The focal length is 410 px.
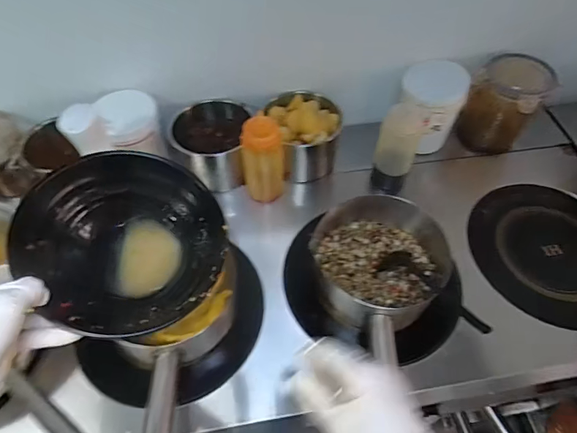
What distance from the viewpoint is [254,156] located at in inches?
26.72

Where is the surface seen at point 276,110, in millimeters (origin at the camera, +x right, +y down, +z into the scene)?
(-23, -200, 765)

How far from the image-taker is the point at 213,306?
592 mm

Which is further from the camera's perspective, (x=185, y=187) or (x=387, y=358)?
(x=387, y=358)

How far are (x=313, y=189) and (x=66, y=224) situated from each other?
21.49 inches

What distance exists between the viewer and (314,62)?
0.942 meters

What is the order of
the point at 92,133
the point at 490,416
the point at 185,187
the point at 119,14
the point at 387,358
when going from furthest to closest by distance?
the point at 119,14 → the point at 490,416 → the point at 92,133 → the point at 387,358 → the point at 185,187

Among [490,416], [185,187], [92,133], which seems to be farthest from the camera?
[490,416]

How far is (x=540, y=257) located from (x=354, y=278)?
33.5 cm

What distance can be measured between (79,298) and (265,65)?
0.709 meters

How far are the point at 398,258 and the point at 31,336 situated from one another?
520 millimetres

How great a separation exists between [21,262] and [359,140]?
73.5 centimetres

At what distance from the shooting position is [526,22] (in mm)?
1421

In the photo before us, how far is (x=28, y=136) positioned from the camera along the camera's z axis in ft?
2.466

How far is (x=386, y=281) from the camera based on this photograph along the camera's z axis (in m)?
0.654

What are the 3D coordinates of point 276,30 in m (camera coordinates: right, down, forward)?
(-0.026, -0.417, 0.913)

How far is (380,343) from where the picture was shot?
21.56 inches

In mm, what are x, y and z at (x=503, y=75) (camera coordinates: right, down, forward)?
(416, -273, 789)

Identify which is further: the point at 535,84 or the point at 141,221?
the point at 535,84

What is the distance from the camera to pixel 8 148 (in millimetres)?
735

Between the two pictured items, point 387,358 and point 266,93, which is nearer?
point 387,358

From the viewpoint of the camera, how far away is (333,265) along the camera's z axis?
675mm

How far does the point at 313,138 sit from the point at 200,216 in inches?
13.21
